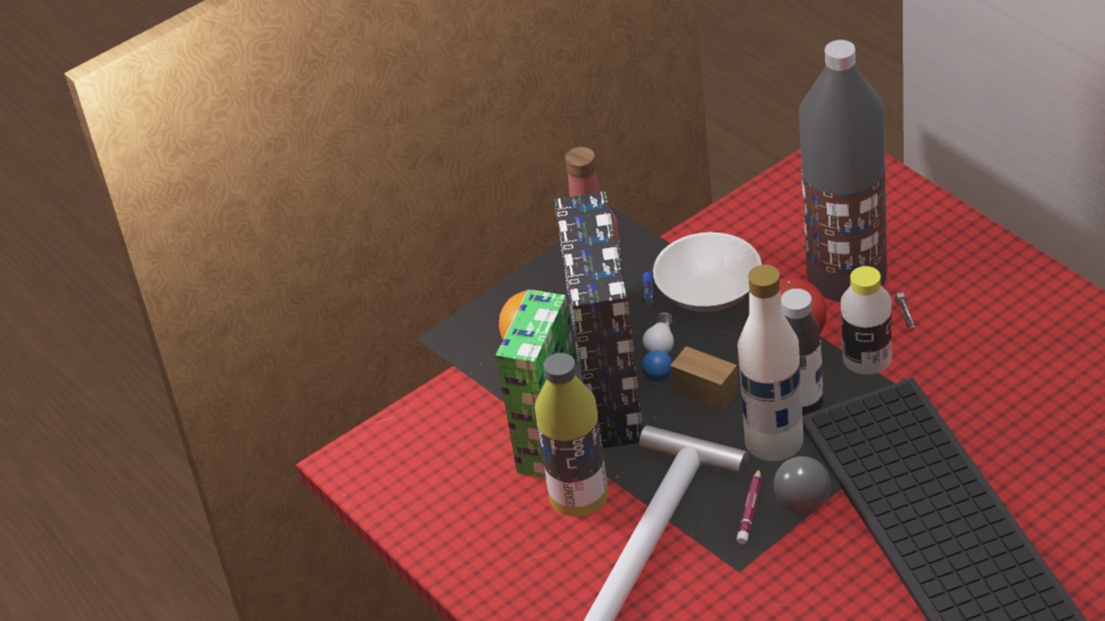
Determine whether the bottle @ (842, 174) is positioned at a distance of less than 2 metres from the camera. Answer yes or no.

no

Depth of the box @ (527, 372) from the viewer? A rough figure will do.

2.3 metres

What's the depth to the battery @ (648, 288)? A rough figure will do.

2.5 metres

